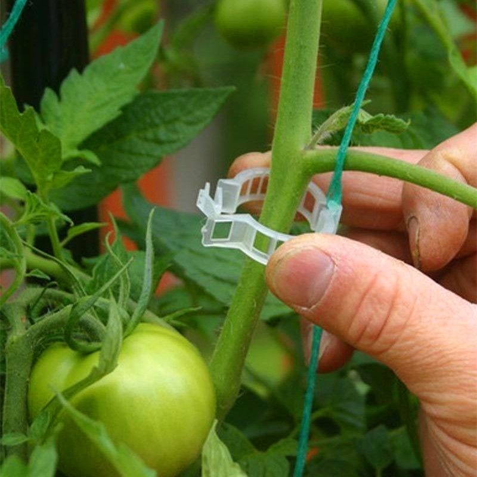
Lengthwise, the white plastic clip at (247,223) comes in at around 0.03 meters.
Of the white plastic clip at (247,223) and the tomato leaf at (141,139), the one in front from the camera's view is the white plastic clip.
